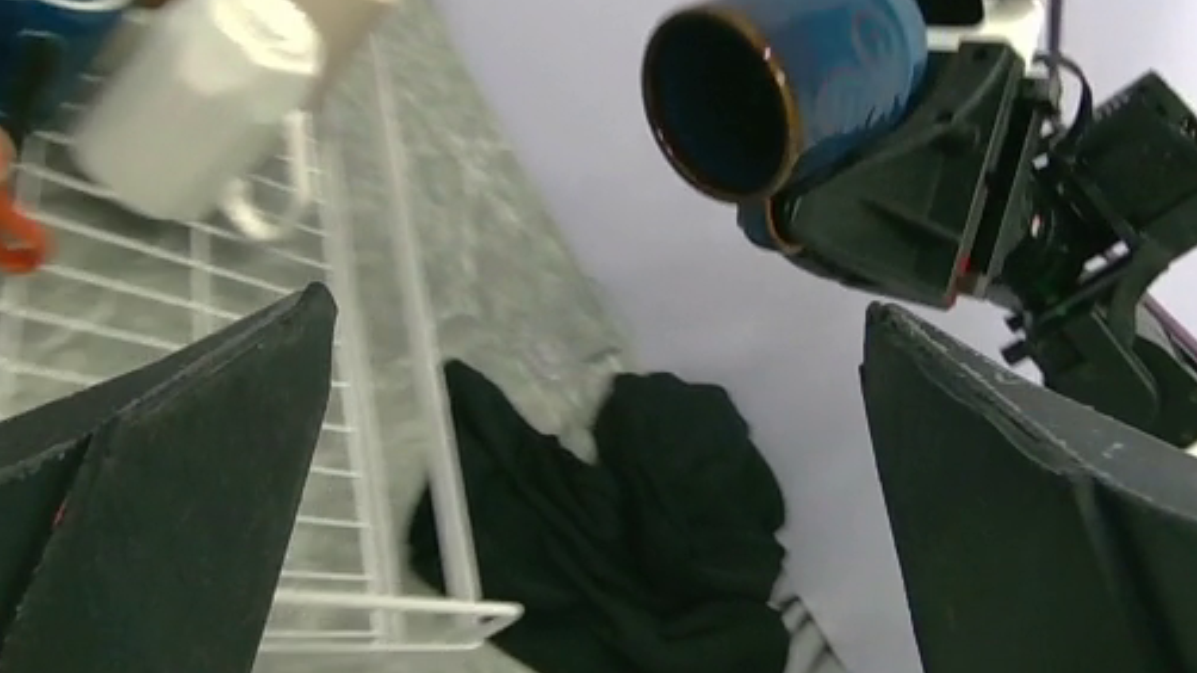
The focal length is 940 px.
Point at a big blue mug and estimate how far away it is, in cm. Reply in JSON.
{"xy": [792, 68], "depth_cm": 26.2}
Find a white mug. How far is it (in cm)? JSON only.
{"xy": [215, 87], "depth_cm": 43.0}
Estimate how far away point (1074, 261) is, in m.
0.40
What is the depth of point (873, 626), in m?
0.79
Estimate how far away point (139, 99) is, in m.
0.44
